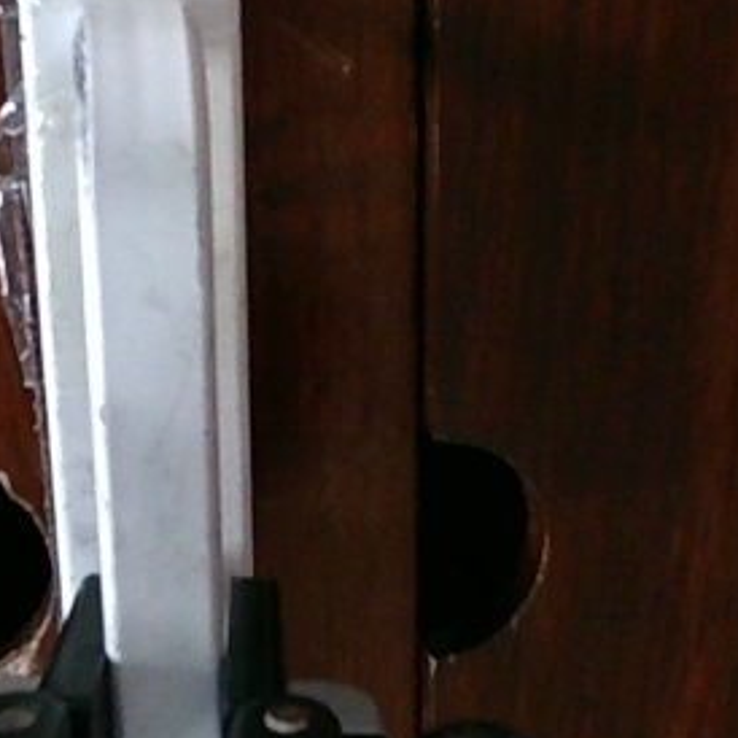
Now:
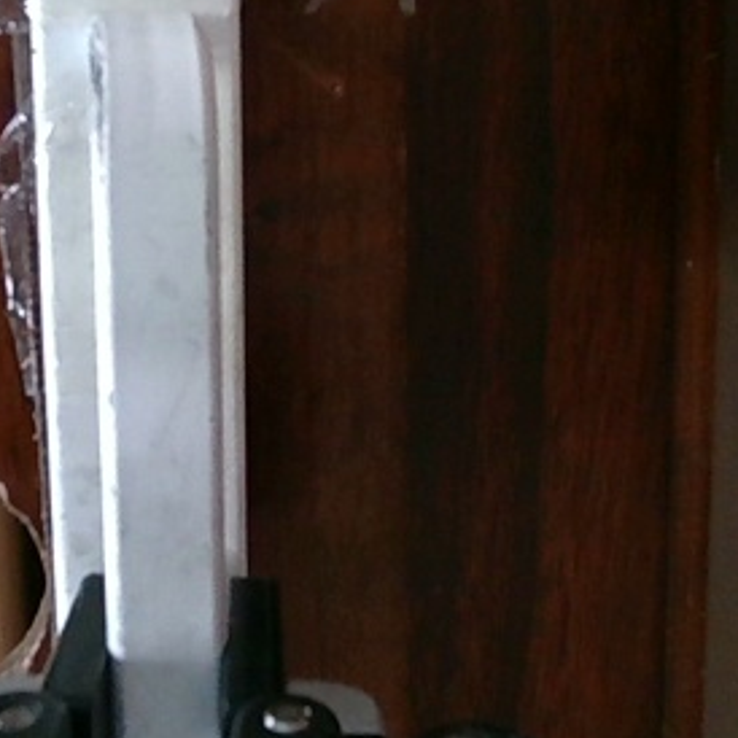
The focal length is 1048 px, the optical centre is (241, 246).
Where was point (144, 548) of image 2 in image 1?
moved
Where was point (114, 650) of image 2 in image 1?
moved
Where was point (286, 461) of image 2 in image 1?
moved
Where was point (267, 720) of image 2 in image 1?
on the gripper
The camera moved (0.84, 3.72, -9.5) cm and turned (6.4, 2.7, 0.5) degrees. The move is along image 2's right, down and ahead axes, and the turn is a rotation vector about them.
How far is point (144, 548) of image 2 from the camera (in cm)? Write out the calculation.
Same point in image 1: it moved, so can't triangulate
Depth ≈ 13.9 cm
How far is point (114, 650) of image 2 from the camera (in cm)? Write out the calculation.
Same point in image 1: it moved, so can't triangulate
Depth ≈ 13.9 cm
